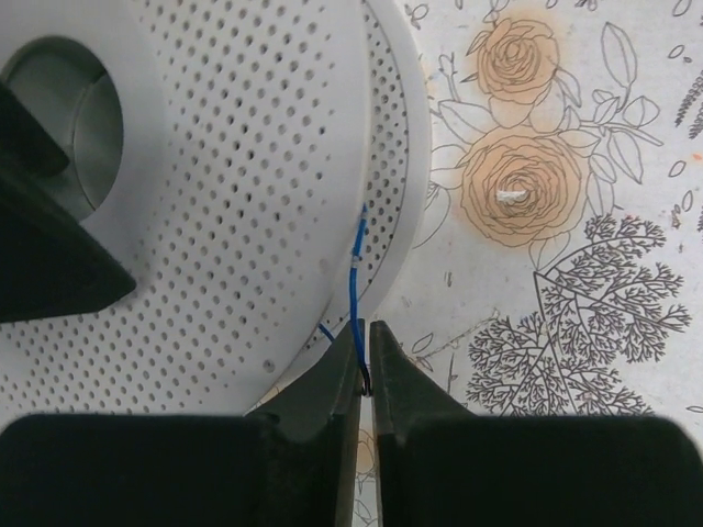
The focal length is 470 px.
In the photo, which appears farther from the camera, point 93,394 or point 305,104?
point 93,394

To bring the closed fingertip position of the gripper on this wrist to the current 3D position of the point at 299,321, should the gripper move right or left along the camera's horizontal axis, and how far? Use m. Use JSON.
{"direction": "left", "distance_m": 0.018}

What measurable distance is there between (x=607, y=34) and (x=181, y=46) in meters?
0.125

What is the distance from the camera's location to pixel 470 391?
16.8cm

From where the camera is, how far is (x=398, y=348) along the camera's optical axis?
11.7 cm

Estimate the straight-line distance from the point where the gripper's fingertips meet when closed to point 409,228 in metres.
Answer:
0.042

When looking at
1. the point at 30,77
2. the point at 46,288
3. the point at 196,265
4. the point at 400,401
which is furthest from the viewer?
the point at 30,77

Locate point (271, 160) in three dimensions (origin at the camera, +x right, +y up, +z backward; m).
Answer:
(-0.019, 0.025, -0.114)

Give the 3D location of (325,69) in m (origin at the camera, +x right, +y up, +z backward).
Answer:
(-0.006, 0.044, -0.107)

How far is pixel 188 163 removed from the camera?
12.3 centimetres

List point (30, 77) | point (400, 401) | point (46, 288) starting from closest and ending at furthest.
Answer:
point (400, 401)
point (46, 288)
point (30, 77)

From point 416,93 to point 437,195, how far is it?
0.118ft

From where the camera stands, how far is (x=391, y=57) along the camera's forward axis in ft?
0.543

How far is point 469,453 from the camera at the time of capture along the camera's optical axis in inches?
1.23

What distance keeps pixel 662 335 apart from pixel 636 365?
0.012 m

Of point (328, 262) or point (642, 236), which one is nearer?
point (328, 262)

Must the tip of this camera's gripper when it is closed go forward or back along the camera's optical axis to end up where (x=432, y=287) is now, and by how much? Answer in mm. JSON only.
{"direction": "forward", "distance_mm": 21}

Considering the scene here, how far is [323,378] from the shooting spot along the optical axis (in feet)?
0.314

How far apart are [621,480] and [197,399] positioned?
117 millimetres

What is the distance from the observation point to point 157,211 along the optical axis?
12.8 centimetres

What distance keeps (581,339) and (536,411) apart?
0.030m

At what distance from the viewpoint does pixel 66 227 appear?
0.322 feet

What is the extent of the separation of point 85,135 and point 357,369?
0.400 ft

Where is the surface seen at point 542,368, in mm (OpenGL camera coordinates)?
(65, -36, -158)

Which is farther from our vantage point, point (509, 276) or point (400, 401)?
point (509, 276)

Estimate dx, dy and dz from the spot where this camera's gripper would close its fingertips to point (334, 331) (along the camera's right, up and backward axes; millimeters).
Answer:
(-12, -6, -33)

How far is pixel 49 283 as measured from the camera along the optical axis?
4.14 inches
